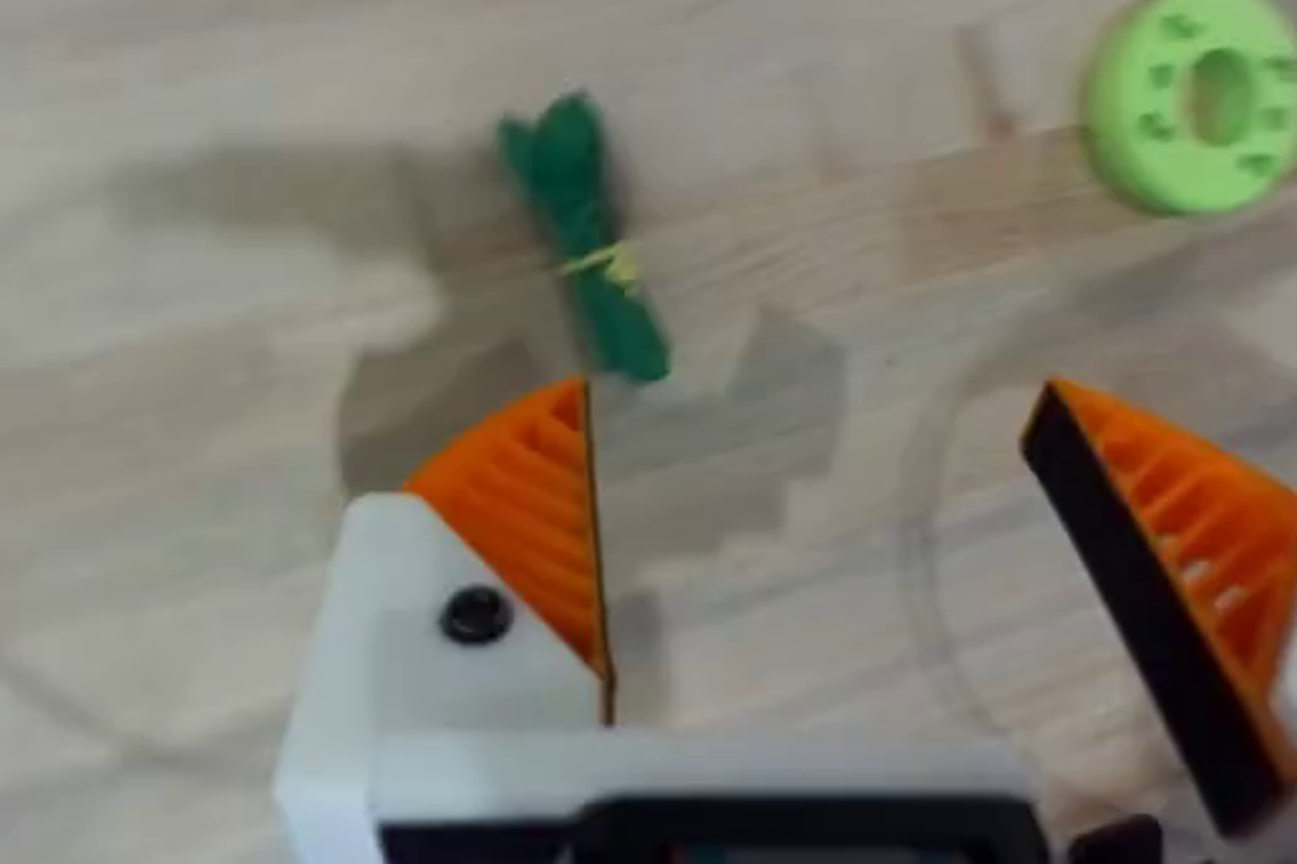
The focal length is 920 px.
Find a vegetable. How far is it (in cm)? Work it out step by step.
Position in the image: (590, 235)
Opposite edges: (542, 112), (623, 377)
Span in the image = √((623 − 542)² + (377 − 112)²) = 277 px
True span ≈ 9.8 cm
Distance = focal length × true span / span in the image = 920 × 9.8 / 277 = 32.5 cm
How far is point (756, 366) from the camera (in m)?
0.354
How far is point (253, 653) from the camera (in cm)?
31.6
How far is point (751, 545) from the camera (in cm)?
35.7
